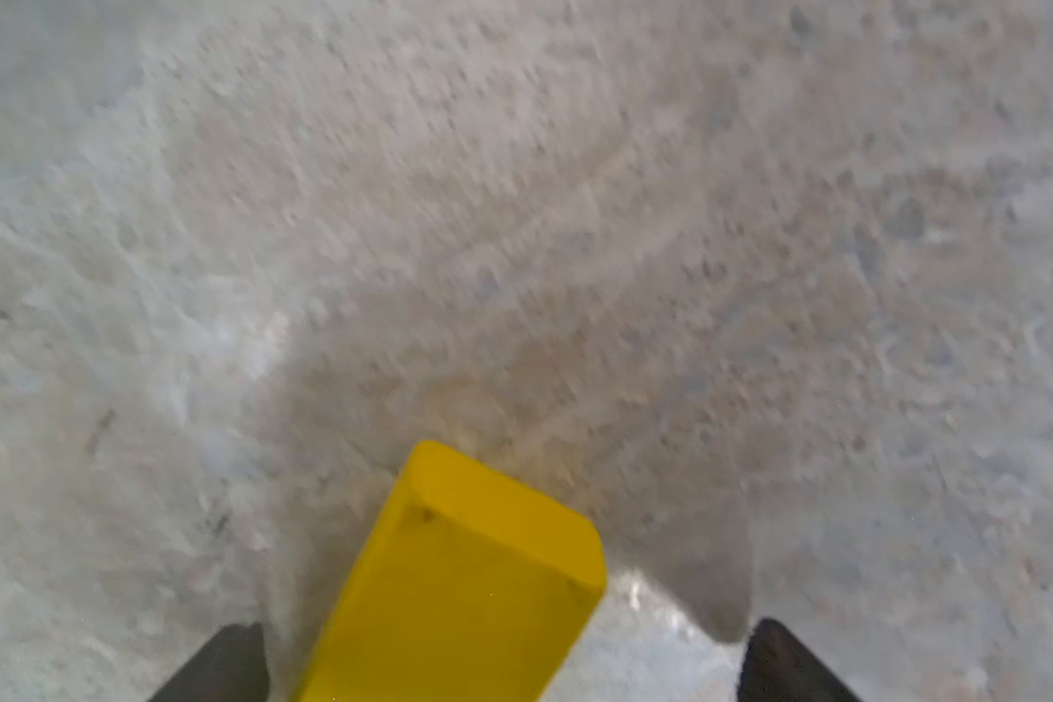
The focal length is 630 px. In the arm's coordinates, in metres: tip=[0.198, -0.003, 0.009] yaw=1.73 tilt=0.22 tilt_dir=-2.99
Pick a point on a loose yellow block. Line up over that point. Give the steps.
Loose yellow block: at (445, 650)
Where the gripper would land: (501, 642)
Gap right in the image ~ -0.007 m
Gap up in the image ~ 0.010 m
Image right, in the arm's axes = (cos(yaw), sin(yaw)) = (cos(1.73), sin(1.73)) = (-0.159, 0.987)
Image up, in the arm's axes = (-sin(yaw), cos(yaw)) = (-0.987, -0.159)
Move = gap right * image right + gap up * image up = -0.007 * (-0.159, 0.987) + 0.010 * (-0.987, -0.159) = (-0.009, -0.008) m
Goal = tip + move = (0.198, -0.003) + (-0.009, -0.008) = (0.189, -0.011) m
Length of the move = sqrt((-0.009)**2 + (-0.008)**2) = 0.012 m
Lined up before moving (within 0.02 m)? 0.012 < 0.02, so yes
